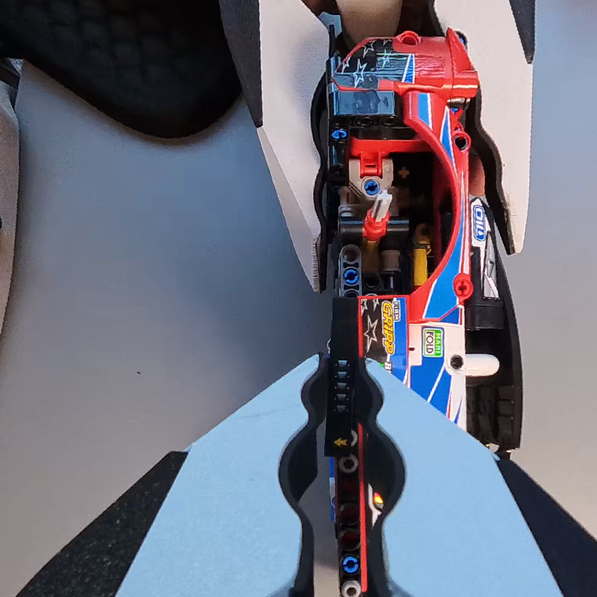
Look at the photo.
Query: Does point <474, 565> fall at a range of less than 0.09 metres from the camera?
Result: Yep.
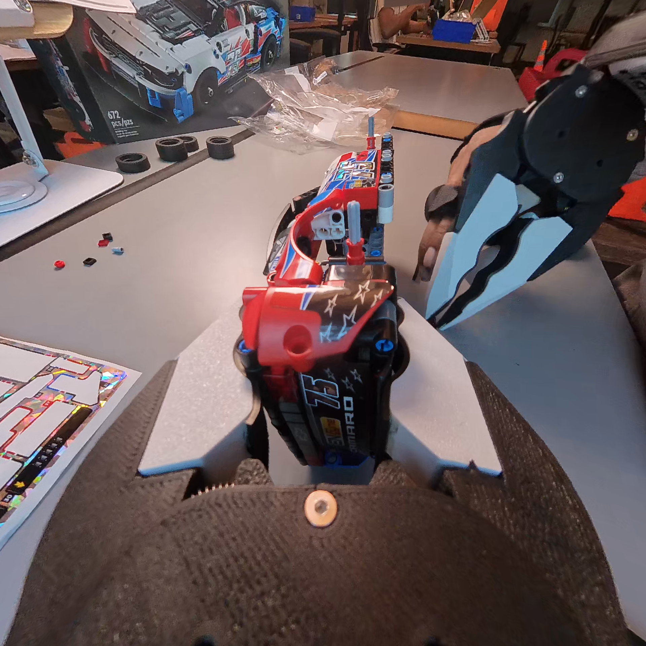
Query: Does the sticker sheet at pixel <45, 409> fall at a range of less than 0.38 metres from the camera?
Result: Yep.
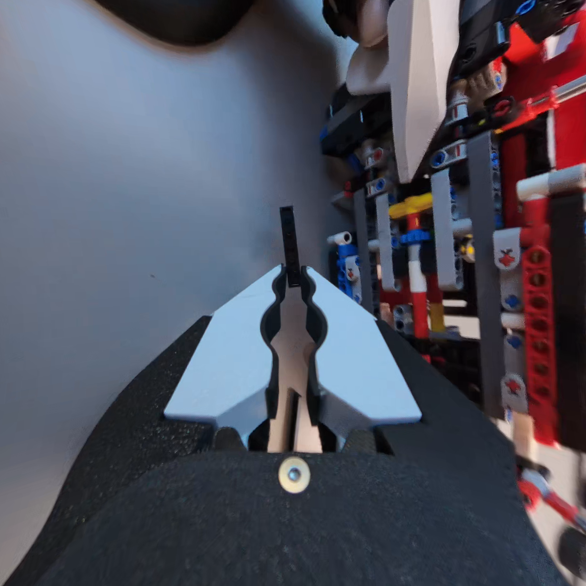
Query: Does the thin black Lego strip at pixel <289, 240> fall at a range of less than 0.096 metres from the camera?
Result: Nope.
